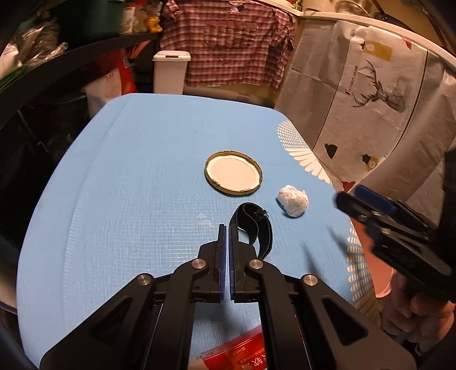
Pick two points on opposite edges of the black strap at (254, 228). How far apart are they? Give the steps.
True span ≈ 4.9 cm
Opposite edges: (235, 210), (272, 244)
Apparent span = √((272 - 235)² + (244 - 210)²) = 50 px
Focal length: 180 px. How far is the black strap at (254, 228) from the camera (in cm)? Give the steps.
Depth = focal length · true span / apparent span = 180 · 4.9 / 50 = 17.6 cm
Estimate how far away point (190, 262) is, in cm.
7.7
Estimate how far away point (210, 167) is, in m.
0.236
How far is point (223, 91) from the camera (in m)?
1.114
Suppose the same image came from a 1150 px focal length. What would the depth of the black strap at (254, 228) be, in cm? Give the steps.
Depth = focal length · true span / apparent span = 1150 · 4.9 / 50 = 112.7 cm
